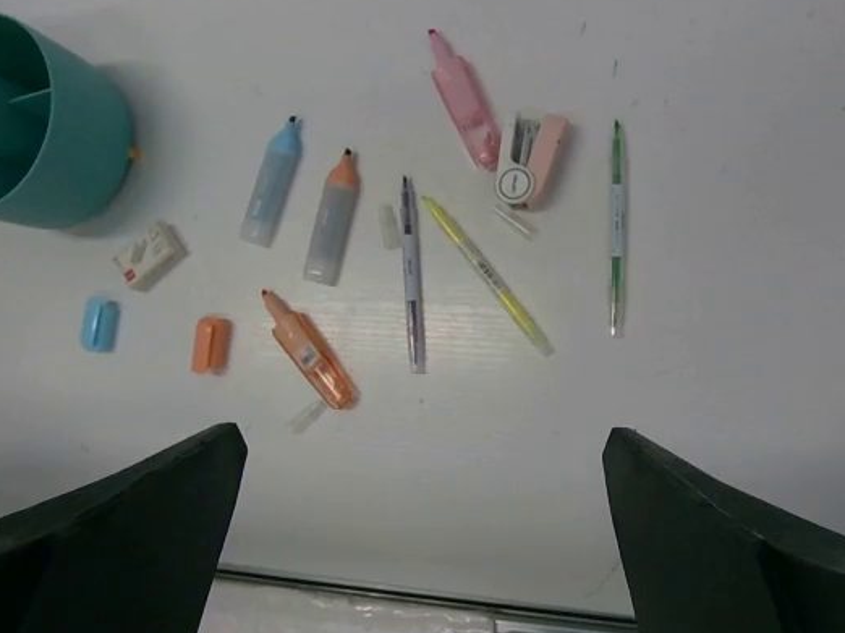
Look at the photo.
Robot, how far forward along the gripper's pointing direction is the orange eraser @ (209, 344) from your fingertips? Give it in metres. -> ~0.246 m.
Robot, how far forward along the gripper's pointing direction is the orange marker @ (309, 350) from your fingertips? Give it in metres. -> ~0.229 m.
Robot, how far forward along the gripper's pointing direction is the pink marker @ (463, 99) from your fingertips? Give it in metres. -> ~0.348 m.
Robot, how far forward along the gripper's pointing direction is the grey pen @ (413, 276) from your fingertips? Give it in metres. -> ~0.264 m.
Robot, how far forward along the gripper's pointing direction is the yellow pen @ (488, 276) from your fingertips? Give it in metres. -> ~0.254 m.
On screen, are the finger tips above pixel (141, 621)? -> Yes.
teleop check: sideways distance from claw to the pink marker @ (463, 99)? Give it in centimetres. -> Right by 1.7 cm.
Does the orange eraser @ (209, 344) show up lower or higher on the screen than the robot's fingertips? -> Higher.
